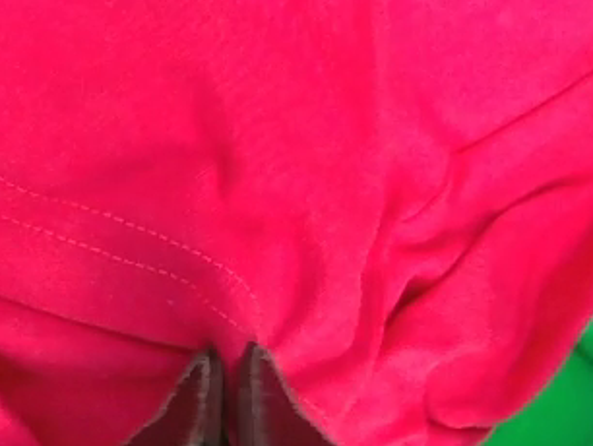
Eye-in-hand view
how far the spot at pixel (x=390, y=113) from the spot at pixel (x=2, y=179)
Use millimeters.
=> around 83 millimeters
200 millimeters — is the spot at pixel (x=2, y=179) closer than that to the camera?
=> yes
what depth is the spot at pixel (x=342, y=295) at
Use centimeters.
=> around 16 centimeters
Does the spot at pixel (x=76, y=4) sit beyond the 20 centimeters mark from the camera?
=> no
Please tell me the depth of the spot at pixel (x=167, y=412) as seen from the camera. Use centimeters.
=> around 10 centimeters
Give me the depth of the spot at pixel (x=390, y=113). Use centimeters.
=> around 17 centimeters
